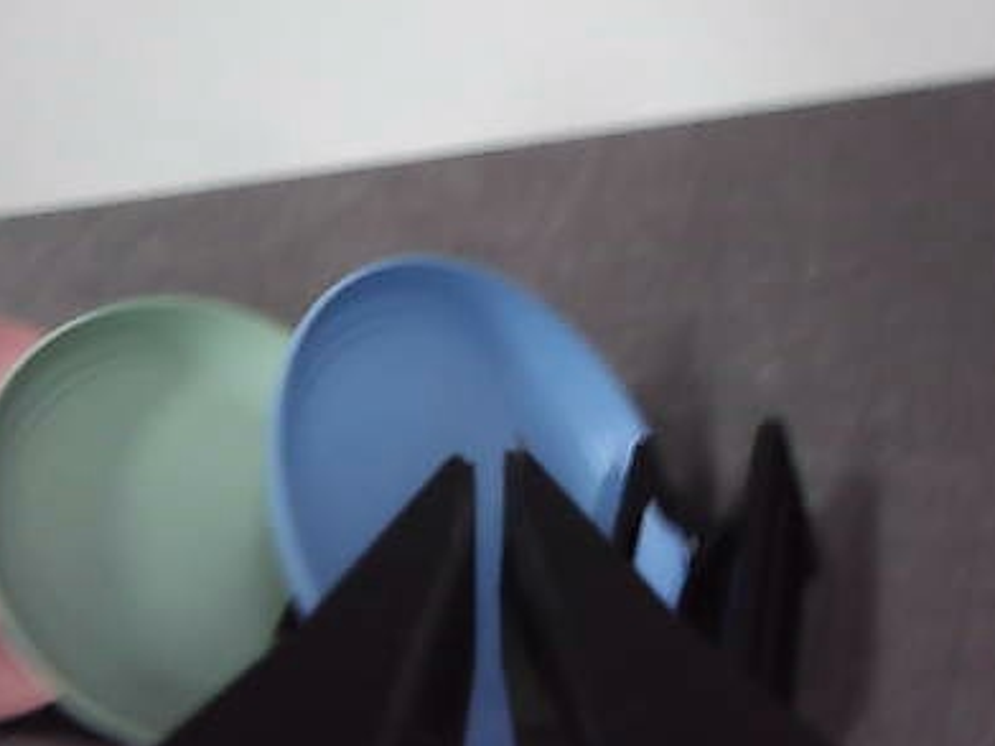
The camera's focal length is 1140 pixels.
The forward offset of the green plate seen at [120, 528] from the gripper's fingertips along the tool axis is 11.5 inches.
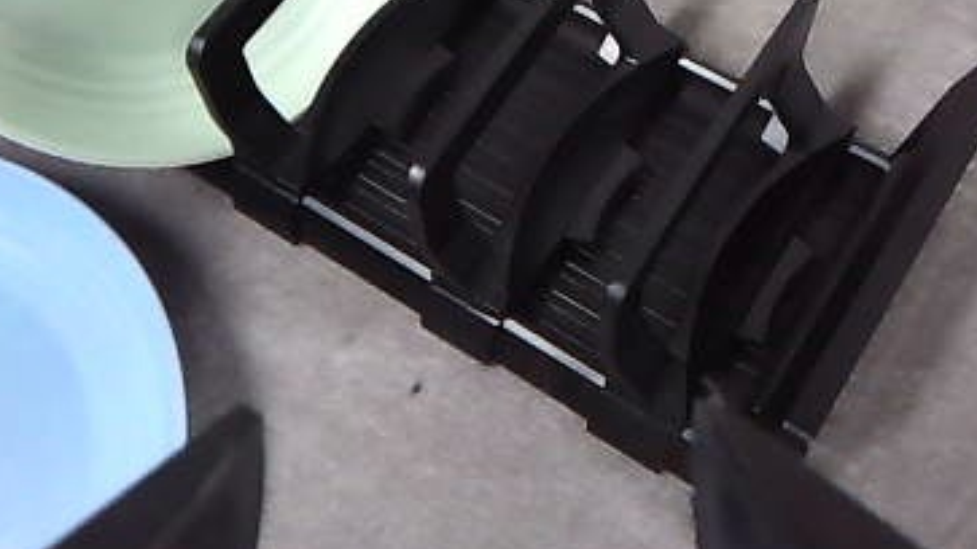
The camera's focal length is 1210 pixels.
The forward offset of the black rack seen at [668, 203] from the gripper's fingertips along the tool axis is 6.2 inches.
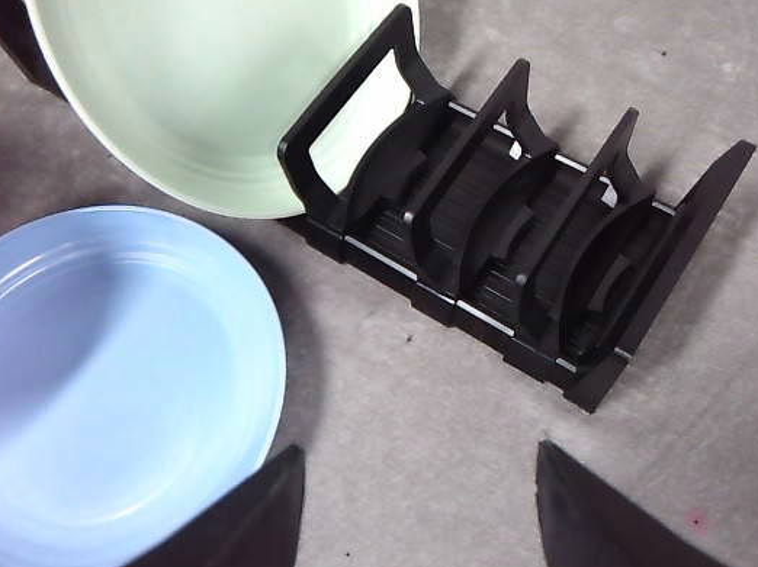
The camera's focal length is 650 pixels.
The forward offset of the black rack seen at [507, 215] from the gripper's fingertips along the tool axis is 9.3 inches.
